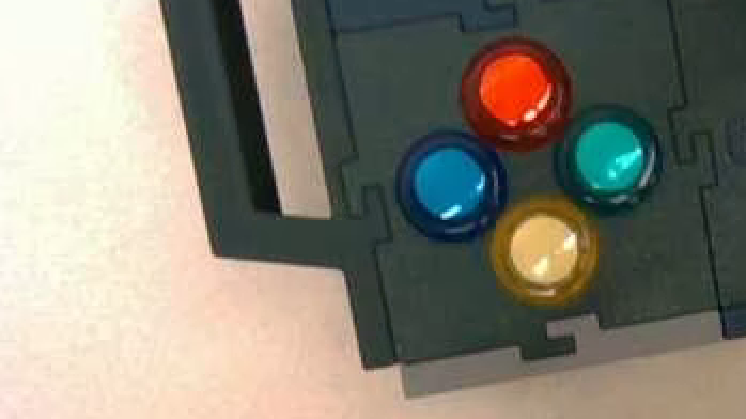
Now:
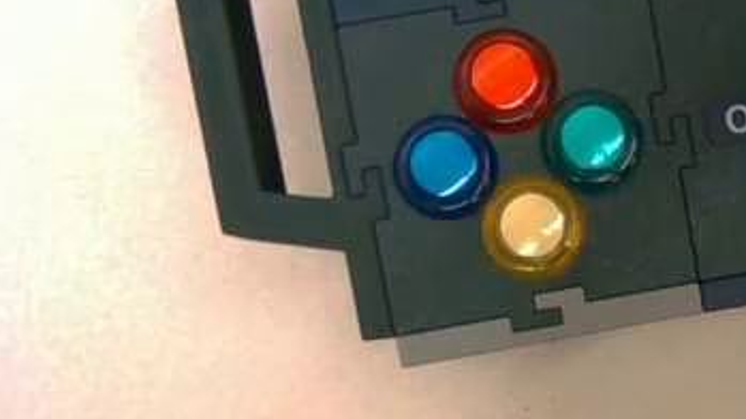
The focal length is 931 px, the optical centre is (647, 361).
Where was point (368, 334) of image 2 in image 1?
[369, 362]
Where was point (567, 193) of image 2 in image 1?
[580, 214]
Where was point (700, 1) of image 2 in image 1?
[723, 8]
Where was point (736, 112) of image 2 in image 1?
out of view
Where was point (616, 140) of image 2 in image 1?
[633, 157]
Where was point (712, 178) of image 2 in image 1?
[734, 199]
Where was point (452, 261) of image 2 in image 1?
[458, 286]
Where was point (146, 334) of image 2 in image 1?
[133, 348]
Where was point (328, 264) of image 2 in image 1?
[325, 282]
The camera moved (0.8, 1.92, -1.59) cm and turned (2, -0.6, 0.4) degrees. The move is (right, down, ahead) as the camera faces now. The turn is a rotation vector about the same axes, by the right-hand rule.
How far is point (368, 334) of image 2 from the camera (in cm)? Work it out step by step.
Match in image 1: (369, 362)
Lens distortion: small
Without the rotation = (369, 362) rotated by (-2, 0.6, -0.4) degrees = (380, 396)
Disparity in y = 396 - 334 = 62 px
Pixels from centre = 396 - 361 = 35 px
Depth = (focal length * move down - pixels from centre * move ahead) / disparity = (931 * 1.92 - 35 * (-1.59)) / 62 = (1787.52 - (-55.65)) / 62 = 1843.17 / 62 = 29.7 cm
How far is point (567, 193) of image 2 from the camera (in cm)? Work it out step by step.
Match in image 1: (580, 214)
Lens distortion: small
Without the rotation = (580, 214) rotated by (-2, 0.6, -0.4) degrees = (589, 248)
Disparity in y = 248 - 193 = 55 px
Pixels from centre = 248 - 361 = -113 px
Depth = (focal length * move down - pixels from centre * move ahead) / disparity = (931 * 1.92 - (-113) * (-1.59)) / 55 = (1787.52 - 179.67) / 55 = 1607.85 / 55 = 29.2 cm
